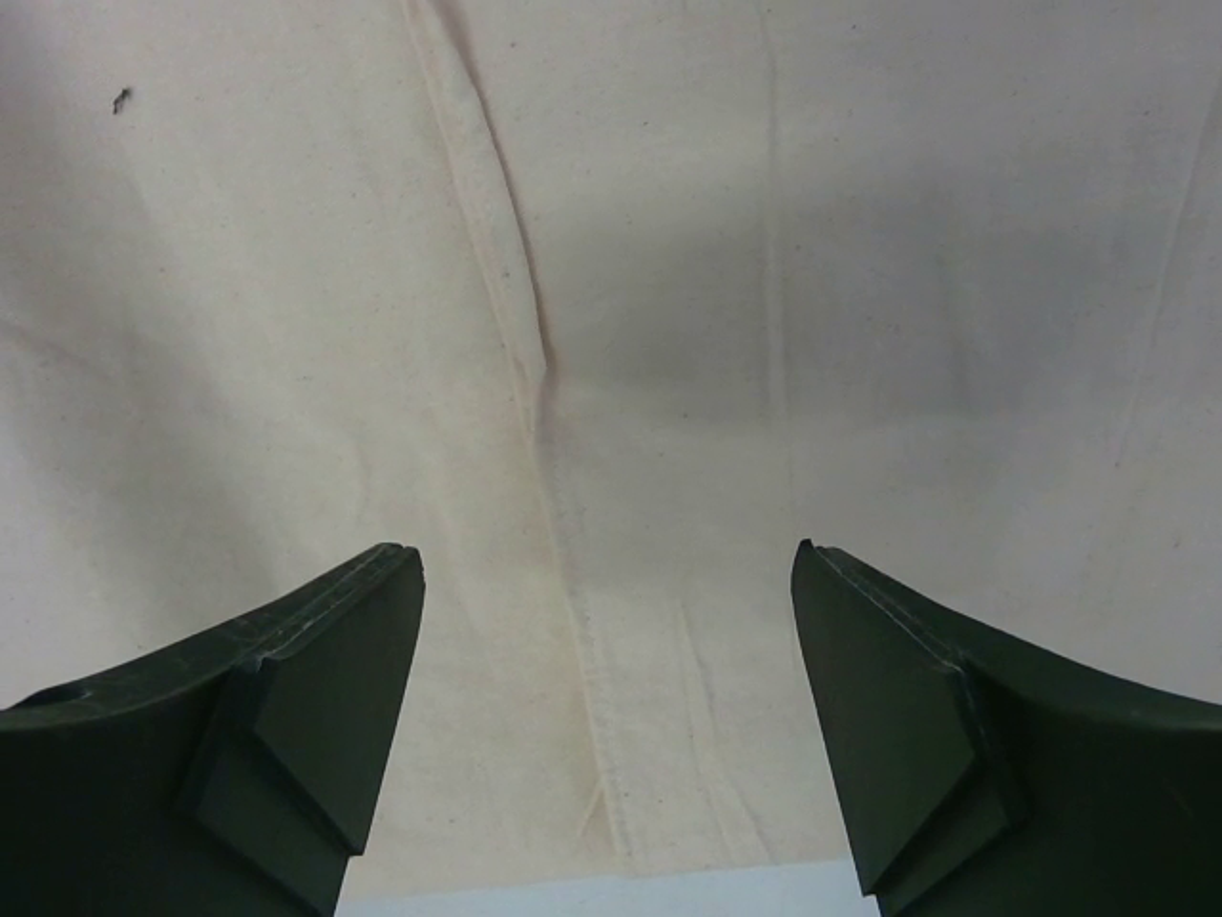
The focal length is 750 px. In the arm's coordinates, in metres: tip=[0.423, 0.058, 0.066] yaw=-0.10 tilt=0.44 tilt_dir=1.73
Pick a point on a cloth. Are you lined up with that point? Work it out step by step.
Cloth: at (592, 304)
Where the gripper would land: (620, 436)
Gap right in the image: about -0.008 m
Gap up in the image: about 0.035 m
Image right, in the arm's axes = (cos(yaw), sin(yaw)) = (cos(-0.10), sin(-0.10)) = (0.995, -0.100)
Image up, in the arm's axes = (-sin(yaw), cos(yaw)) = (0.100, 0.995)
Move = gap right * image right + gap up * image up = -0.008 * (0.995, -0.100) + 0.035 * (0.100, 0.995) = (-0.004, 0.036) m
New position = tip + move = (0.423, 0.058) + (-0.004, 0.036) = (0.419, 0.094) m
Distance to move = sqrt((-0.004)^2 + 0.036^2) = 0.036 m
Lined up (within 0.02 m)? 0.036 >= 0.02, so no
